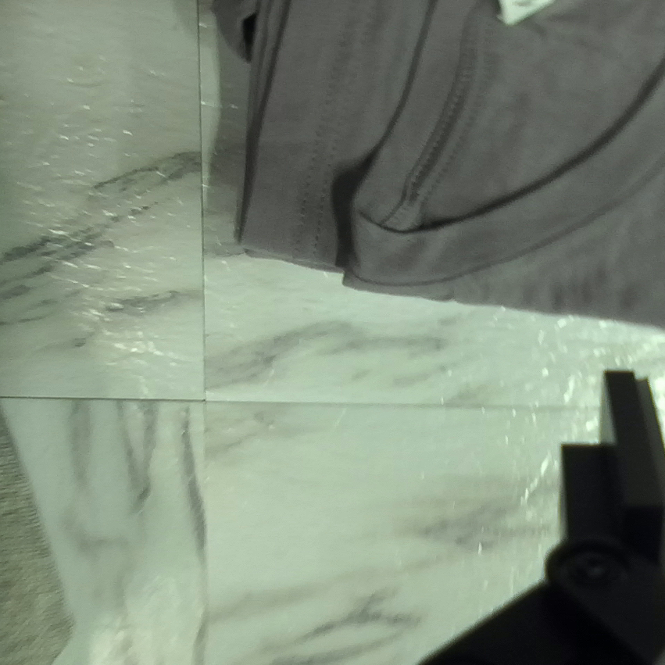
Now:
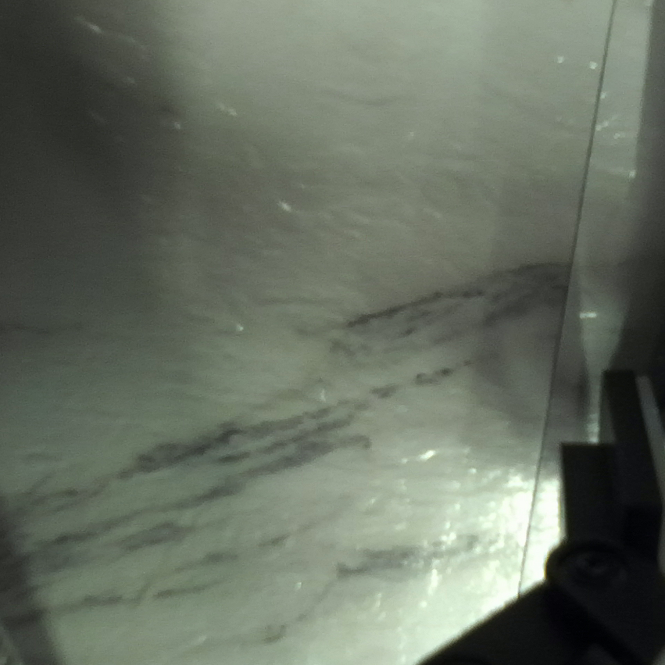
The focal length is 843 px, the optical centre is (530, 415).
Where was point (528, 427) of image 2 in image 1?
[192, 233]
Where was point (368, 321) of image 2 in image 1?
[103, 185]
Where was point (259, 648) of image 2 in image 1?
[72, 349]
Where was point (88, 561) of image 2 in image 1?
out of view
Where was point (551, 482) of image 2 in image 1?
[210, 263]
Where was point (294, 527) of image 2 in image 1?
[81, 287]
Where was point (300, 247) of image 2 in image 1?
[66, 152]
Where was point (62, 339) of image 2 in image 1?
out of view
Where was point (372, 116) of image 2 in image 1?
[91, 91]
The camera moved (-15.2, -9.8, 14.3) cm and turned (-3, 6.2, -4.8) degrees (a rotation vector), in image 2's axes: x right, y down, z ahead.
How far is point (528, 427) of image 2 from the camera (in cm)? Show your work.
Match in image 1: (192, 233)
Lens distortion: small
With the camera's turn undone = (192, 233) rotated by (3, -6.2, 4.8) degrees = (95, 142)
Shift in x = 95 − 528 = -433 px
Pixels from centre = 95 − 530 = -435 px
Depth = (focal length × move right − pixels from centre × move ahead) ÷ shift = (843 × (-15.2) − (-435) × 14.3) ÷ (-433) = (-12813.6 − (-6220.5)) ÷ (-433) = -6593.1 ÷ (-433) = 15.2 cm
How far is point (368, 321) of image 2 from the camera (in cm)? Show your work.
Match in image 1: (103, 185)
Lens distortion: small
With the camera's turn undone = (103, 185) rotated by (3, -6.2, 4.8) degrees = (-3, 78)
Shift in x = -3 − 368 = -371 px
Pixels from centre = -3 − 530 = -533 px
Depth = (focal length × move right − pixels from centre × move ahead) ÷ shift = (843 × (-15.2) − (-533) × 14.3) ÷ (-371) = (-12813.6 − (-7621.9)) ÷ (-371) = -5191.7 ÷ (-371) = 14.0 cm
